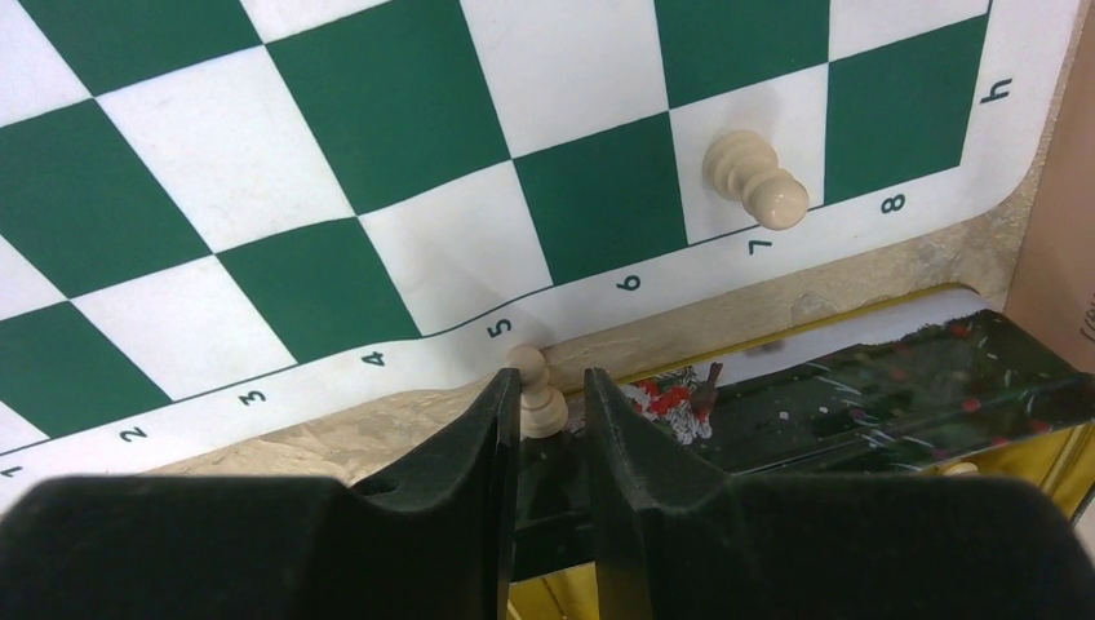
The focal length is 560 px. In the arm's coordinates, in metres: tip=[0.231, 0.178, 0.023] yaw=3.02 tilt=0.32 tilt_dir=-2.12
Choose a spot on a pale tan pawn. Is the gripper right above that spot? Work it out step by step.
Pale tan pawn: pixel (743, 171)
Going straight down, the gripper lands at: (545, 346)
Offset right in the image ~ 0.043 m
Offset up in the image ~ 0.054 m
Image right, in the arm's axes = (cos(yaw), sin(yaw)) = (cos(3.02), sin(3.02)) = (-0.993, 0.121)
Image up, in the arm's axes = (-sin(yaw), cos(yaw)) = (-0.121, -0.993)
Move = offset right * image right + offset up * image up = 0.043 * (-0.993, 0.121) + 0.054 * (-0.121, -0.993) = (-0.049, -0.048) m
Goal = tip + move = (0.231, 0.178) + (-0.049, -0.048) = (0.182, 0.130) m
Length of the move = sqrt((-0.049)**2 + (-0.048)**2) = 0.069 m
Lined up (within 0.02 m)? 0.069 >= 0.02, so no
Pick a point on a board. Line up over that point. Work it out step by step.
Board: pixel (344, 193)
Going straight down, the gripper lands at: (545, 346)
Offset right in the image ~ -0.045 m
Offset up in the image ~ 0.049 m
Image right, in the arm's axes = (cos(yaw), sin(yaw)) = (cos(3.02), sin(3.02)) = (-0.993, 0.121)
Image up, in the arm's axes = (-sin(yaw), cos(yaw)) = (-0.121, -0.993)
Move = offset right * image right + offset up * image up = -0.045 * (-0.993, 0.121) + 0.049 * (-0.121, -0.993) = (0.039, -0.054) m
Goal = tip + move = (0.231, 0.178) + (0.039, -0.054) = (0.270, 0.124) m
Length of the move = sqrt(0.039**2 + (-0.054)**2) = 0.067 m
Lined up before moving (within 0.02 m)? 0.067 >= 0.02, so no
